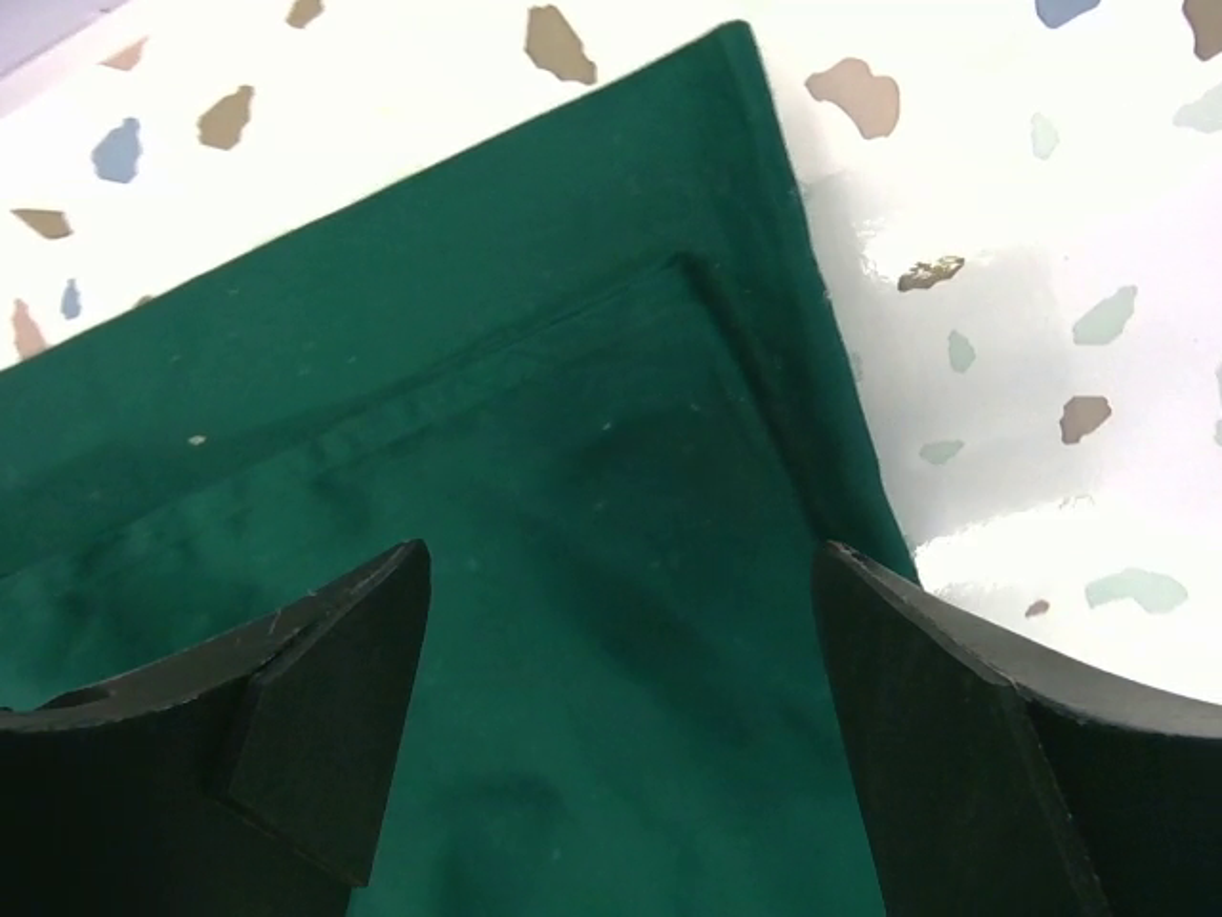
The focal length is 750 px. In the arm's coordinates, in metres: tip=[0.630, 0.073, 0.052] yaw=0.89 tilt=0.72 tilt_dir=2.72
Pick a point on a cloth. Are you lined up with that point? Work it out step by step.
Cloth: at (516, 497)
Going straight down, the gripper lands at: (646, 525)
Gap right in the picture ~ -0.032 m
Gap up in the picture ~ 0.005 m
Picture right, in the arm's axes = (cos(yaw), sin(yaw)) = (cos(0.89), sin(0.89)) = (0.629, 0.777)
Picture up, in the arm's axes = (-sin(yaw), cos(yaw)) = (-0.777, 0.629)
Move = gap right * picture right + gap up * picture up = -0.032 * (0.629, 0.777) + 0.005 * (-0.777, 0.629) = (-0.024, -0.022) m
Target = tip + move = (0.630, 0.073) + (-0.024, -0.022) = (0.606, 0.051) m
Distance to move = sqrt((-0.024)**2 + (-0.022)**2) = 0.033 m
Lined up (within 0.02 m)? 0.033 >= 0.02, so no
